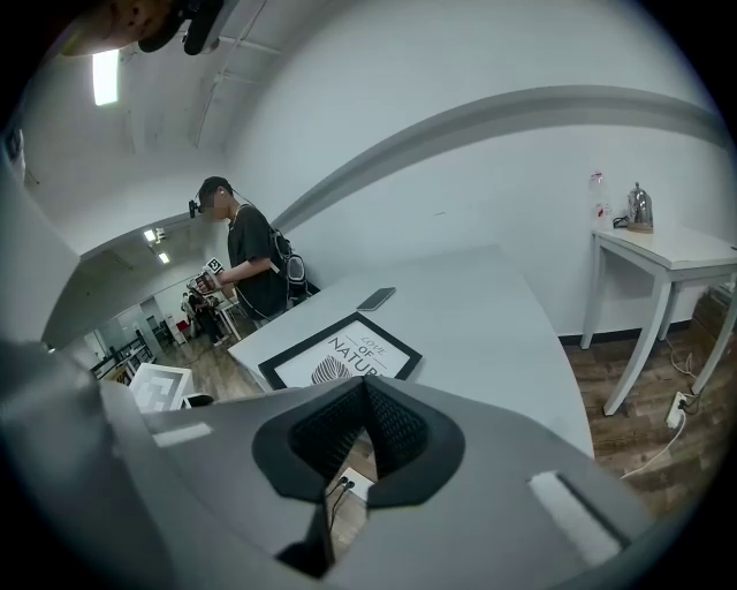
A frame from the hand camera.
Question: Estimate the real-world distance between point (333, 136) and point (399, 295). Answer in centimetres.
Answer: roughly 113.5 cm

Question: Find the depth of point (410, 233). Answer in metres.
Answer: Point (410, 233) sits about 1.099 m away.

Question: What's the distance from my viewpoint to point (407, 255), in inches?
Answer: Around 46.5 in.

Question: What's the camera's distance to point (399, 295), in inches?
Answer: Maybe 23.5 in.

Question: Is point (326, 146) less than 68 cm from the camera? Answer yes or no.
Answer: No

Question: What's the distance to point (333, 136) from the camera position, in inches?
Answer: Estimated at 35.6 in.

